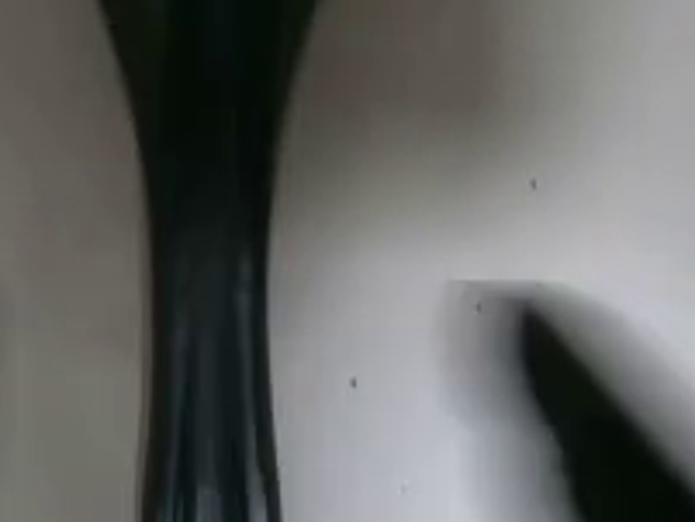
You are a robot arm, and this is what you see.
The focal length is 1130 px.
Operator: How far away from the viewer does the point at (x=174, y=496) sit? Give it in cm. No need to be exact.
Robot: Roughly 17 centimetres.
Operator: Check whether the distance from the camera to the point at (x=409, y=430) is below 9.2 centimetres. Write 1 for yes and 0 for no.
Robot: 0
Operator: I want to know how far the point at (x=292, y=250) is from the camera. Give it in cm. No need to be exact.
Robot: Roughly 18 centimetres.
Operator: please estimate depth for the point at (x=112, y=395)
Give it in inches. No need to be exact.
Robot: Roughly 7 inches.
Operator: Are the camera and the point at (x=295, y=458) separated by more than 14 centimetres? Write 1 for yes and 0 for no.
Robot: 1
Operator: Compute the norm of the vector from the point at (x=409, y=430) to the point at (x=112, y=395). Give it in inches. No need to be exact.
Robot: Roughly 2 inches.
